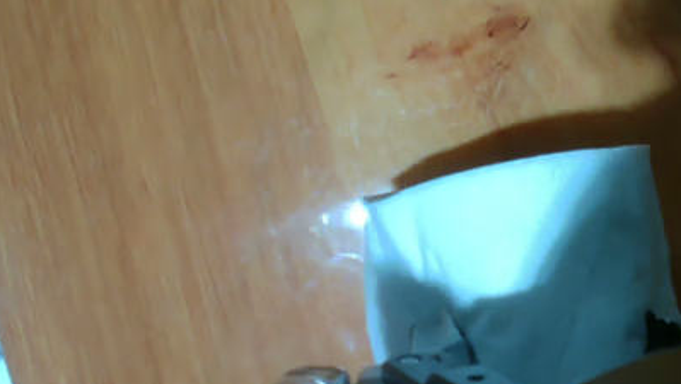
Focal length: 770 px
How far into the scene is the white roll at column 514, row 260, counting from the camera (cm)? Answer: 20.5 cm
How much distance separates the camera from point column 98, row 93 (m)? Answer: 0.339 m
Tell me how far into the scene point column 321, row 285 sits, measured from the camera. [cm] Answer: 32.5 cm
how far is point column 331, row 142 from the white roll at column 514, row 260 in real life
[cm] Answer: 13.2 cm
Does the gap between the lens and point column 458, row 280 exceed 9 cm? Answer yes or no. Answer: yes
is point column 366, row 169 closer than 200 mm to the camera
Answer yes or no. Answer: no
